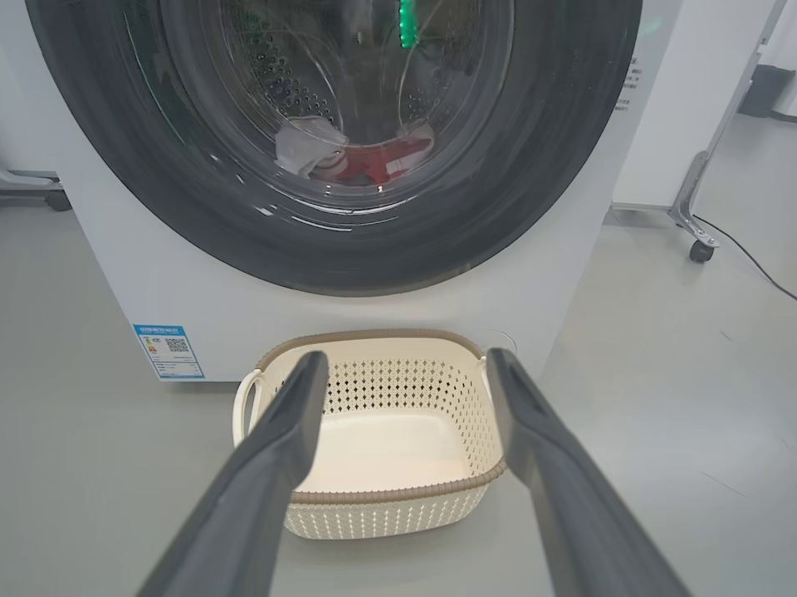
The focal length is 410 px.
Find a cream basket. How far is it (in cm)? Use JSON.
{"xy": [409, 453], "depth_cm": 51.4}
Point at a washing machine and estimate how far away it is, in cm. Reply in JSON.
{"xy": [339, 158], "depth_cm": 44.9}
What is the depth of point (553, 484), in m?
0.066
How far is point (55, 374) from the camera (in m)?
0.602
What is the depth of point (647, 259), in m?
0.967
